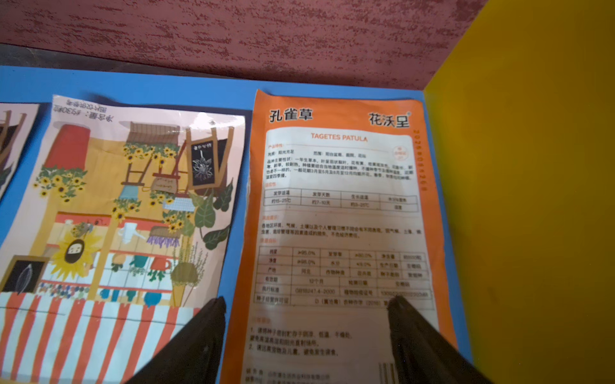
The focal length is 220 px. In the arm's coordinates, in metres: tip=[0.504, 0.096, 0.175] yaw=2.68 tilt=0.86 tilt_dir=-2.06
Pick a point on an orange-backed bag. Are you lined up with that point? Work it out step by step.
Orange-backed bag: at (344, 240)
Where the gripper would land if lowered straight down: (304, 308)
Error right in the picture ≈ 0.022 m
Error up in the picture ≈ 0.031 m
Picture right, in the arm's axes = (cos(yaw), sin(yaw)) = (cos(2.68), sin(2.68)) = (-0.895, 0.445)
Picture up, in the arm's axes = (-sin(yaw), cos(yaw)) = (-0.445, -0.895)
Move = error right * picture right + error up * picture up = 0.022 * (-0.895, 0.445) + 0.031 * (-0.445, -0.895) = (-0.033, -0.018) m
Goal = tip + move = (0.504, 0.096) + (-0.033, -0.018) = (0.471, 0.078) m
Distance to move = sqrt((-0.033)^2 + (-0.018)^2) = 0.038 m
Lined up (within 0.02 m)? 0.038 >= 0.02, so no
